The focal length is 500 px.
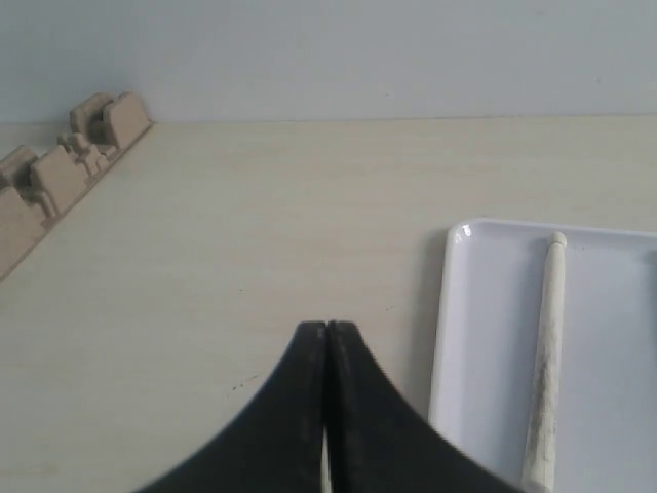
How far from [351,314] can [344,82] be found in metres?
0.374

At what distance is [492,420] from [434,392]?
1.41 inches

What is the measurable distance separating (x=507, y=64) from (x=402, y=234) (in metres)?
0.298

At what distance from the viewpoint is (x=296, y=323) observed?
1.256 ft

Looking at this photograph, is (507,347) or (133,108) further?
(133,108)

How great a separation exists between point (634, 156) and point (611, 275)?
0.714 ft

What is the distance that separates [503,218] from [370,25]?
0.296 metres

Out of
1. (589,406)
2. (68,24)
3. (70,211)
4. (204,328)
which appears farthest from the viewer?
(68,24)

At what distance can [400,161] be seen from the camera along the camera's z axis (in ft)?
1.915

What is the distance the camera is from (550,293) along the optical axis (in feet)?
1.260

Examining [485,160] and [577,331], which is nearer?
[577,331]

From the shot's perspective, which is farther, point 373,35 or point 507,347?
point 373,35

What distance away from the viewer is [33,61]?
70.2 cm

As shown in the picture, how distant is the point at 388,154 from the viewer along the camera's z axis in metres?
0.601

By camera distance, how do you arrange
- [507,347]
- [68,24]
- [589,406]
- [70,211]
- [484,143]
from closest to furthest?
[589,406] < [507,347] < [70,211] < [484,143] < [68,24]

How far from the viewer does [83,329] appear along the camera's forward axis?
398 millimetres

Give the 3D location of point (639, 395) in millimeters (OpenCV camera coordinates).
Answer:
(189, 104, 308)

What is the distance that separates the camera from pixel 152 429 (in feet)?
1.042

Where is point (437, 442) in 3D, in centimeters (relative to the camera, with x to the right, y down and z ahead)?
(1.6, 3.1, 7.1)

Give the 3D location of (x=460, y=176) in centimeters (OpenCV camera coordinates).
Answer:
(14.4, -5.1, 54.4)

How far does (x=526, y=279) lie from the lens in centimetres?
40.0

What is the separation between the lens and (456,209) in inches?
19.38

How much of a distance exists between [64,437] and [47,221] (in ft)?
0.915
